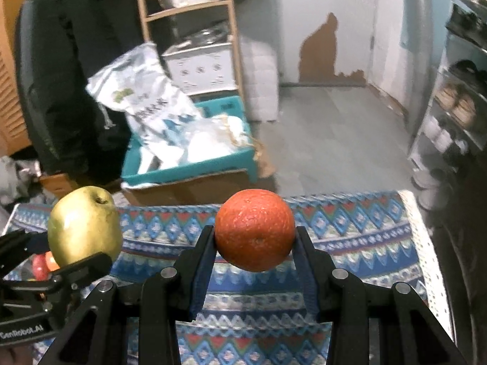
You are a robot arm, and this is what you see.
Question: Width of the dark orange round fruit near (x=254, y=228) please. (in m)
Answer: Something like 0.04 m.

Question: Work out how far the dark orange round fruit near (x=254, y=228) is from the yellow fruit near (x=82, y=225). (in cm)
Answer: Looks like 12 cm.

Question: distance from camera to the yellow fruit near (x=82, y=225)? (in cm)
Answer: It's 12 cm away.

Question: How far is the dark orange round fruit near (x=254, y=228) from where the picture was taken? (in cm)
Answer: Around 10 cm.

